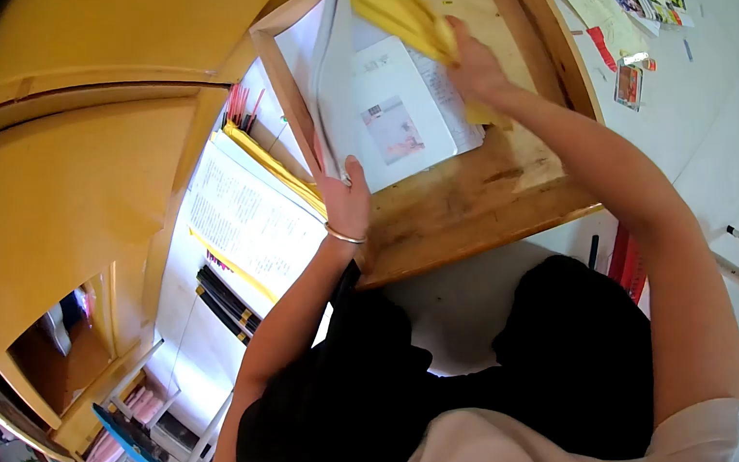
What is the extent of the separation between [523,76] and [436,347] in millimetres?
562

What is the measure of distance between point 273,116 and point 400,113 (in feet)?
0.789

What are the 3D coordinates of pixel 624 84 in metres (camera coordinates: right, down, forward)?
(0.426, -0.259, 0.320)

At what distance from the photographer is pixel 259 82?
467 mm

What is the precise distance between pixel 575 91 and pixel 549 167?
136 millimetres

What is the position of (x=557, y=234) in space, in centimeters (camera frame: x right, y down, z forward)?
(33.5, 0.4, 45.7)

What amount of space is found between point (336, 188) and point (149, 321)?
905 millimetres

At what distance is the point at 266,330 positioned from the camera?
32.4cm

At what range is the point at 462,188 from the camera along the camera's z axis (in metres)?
0.450

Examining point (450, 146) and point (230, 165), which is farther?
point (230, 165)

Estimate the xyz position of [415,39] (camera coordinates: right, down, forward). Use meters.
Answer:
(0.059, -0.270, 0.353)

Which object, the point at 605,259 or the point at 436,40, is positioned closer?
the point at 436,40

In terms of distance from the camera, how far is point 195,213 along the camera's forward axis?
0.558 meters

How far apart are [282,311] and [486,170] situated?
14.02 inches

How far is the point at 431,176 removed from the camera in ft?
1.512

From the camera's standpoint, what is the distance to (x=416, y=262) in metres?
0.411

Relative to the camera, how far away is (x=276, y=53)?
38.4 cm

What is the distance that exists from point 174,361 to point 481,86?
4.132ft

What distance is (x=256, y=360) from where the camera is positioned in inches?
12.27

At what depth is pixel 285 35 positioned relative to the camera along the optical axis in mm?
389
